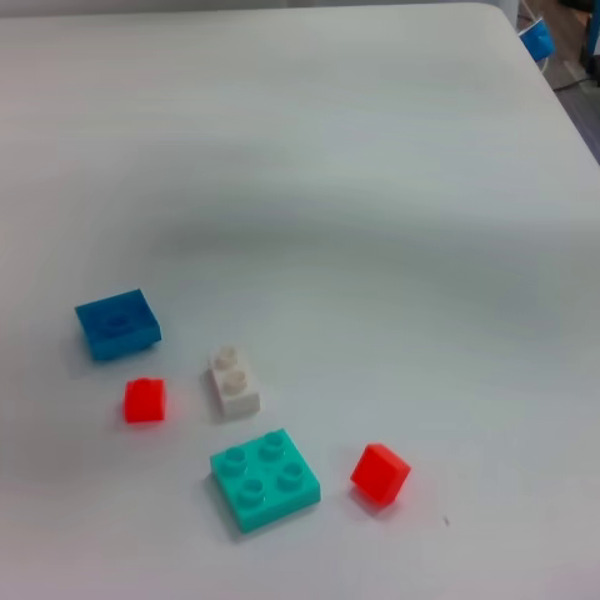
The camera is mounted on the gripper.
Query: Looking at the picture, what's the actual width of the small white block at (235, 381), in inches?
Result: 0.6 inches
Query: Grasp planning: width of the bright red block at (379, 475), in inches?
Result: 0.7 inches
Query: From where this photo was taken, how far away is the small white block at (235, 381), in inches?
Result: 12.5 inches
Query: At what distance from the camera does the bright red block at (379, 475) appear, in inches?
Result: 10.9 inches
